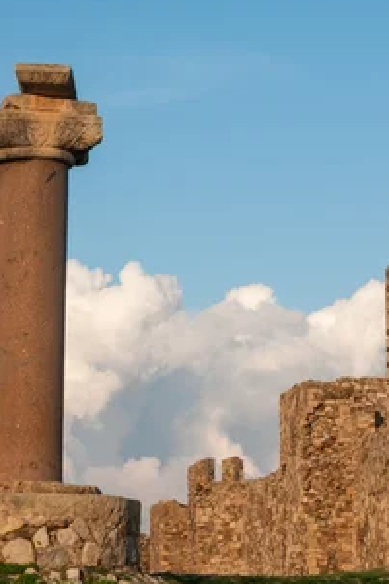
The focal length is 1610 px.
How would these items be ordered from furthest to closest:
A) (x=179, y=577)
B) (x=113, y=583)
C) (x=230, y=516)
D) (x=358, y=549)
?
(x=230, y=516) → (x=358, y=549) → (x=179, y=577) → (x=113, y=583)

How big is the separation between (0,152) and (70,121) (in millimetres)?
759

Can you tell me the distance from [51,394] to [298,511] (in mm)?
20269

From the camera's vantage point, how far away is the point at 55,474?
15611mm

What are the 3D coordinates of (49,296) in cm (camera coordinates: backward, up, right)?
(-1584, -5, -142)

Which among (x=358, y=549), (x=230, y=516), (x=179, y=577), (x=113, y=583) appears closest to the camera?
(x=113, y=583)

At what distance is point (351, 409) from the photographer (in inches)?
1397

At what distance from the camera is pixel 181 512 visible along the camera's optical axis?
158ft

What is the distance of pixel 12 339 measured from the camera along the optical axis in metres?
15.7

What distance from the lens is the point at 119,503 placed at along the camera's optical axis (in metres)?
15.5

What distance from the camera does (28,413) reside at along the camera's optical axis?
1553 centimetres

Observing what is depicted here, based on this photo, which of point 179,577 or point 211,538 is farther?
point 211,538

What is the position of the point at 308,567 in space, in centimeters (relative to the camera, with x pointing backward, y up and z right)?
(-3466, -598, 247)

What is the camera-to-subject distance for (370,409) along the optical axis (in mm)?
35558

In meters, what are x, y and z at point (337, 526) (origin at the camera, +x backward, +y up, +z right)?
(-34.68, -5.09, 3.10)

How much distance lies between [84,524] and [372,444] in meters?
17.1

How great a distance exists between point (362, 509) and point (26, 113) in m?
19.1

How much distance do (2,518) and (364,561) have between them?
19.0 metres

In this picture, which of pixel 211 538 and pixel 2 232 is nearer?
pixel 2 232

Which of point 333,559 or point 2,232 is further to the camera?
point 333,559

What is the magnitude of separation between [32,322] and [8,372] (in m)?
0.54

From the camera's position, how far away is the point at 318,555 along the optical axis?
3454 cm

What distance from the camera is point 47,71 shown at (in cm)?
1616
